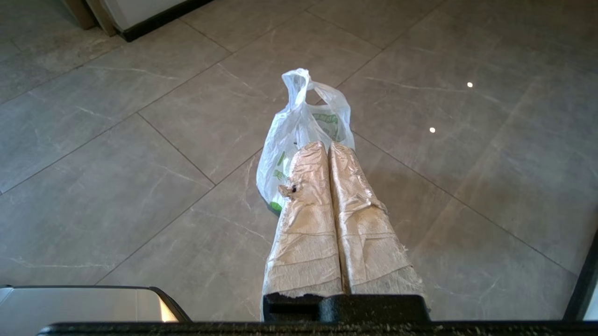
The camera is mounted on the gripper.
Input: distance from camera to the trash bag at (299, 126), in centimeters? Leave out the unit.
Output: 58.1
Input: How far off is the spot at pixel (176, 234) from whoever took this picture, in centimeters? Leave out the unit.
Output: 77.1
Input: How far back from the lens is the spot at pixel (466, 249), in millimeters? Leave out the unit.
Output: 752
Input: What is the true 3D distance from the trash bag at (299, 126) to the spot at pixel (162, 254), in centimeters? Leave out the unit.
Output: 47.5
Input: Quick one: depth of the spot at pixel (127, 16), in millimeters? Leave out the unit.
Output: 1166
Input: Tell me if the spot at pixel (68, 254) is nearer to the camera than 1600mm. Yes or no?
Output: Yes.
